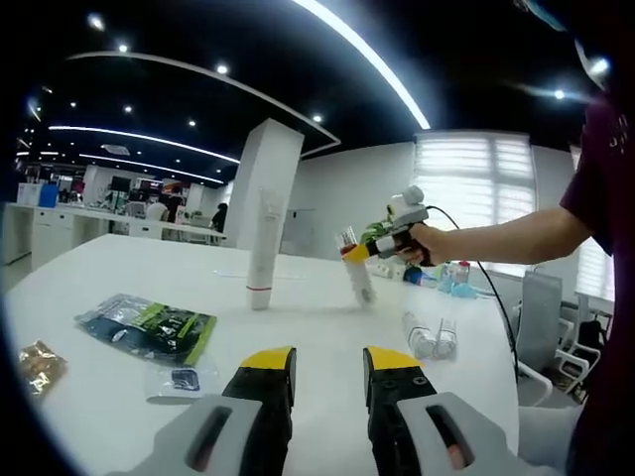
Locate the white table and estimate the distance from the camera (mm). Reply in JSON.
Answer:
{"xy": [298, 327], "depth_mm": 266}

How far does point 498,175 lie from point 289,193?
9.427 ft

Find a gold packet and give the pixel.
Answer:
[40,367]

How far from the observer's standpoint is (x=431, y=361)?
0.208 metres

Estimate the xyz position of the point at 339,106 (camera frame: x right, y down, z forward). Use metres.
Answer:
(0.189, -2.014, 2.448)

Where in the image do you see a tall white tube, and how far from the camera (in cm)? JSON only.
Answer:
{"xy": [262, 248], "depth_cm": 29.3}

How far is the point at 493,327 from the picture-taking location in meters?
0.346

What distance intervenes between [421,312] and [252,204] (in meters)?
2.579

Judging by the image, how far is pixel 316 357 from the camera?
19.8 centimetres

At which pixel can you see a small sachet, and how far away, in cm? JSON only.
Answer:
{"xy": [179, 382], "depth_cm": 9.9}

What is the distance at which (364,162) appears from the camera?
3006 mm

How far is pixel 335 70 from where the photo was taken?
175.9cm

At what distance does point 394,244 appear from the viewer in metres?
0.376

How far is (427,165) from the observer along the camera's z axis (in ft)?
7.829

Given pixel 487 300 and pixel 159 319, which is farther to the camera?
pixel 487 300

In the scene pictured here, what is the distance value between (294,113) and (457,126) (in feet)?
7.597

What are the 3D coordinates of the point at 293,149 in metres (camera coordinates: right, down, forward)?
(-0.504, -1.528, 2.903)

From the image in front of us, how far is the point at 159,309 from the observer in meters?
0.187

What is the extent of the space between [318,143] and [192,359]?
154.00 inches

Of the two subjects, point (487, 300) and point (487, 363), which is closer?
point (487, 363)

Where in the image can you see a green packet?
[149, 327]

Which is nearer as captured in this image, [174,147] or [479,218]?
[479,218]
